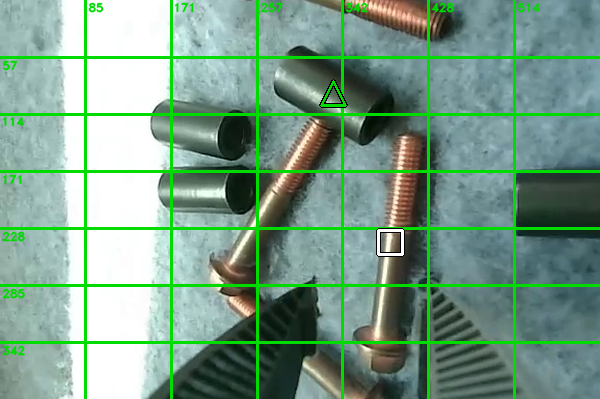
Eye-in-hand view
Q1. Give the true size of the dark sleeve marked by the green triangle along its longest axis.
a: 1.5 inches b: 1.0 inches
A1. a: 1.5 inches

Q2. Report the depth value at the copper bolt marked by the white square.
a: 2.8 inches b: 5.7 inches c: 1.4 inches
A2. b: 5.7 inches

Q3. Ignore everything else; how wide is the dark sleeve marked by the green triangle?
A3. 0.6 inches

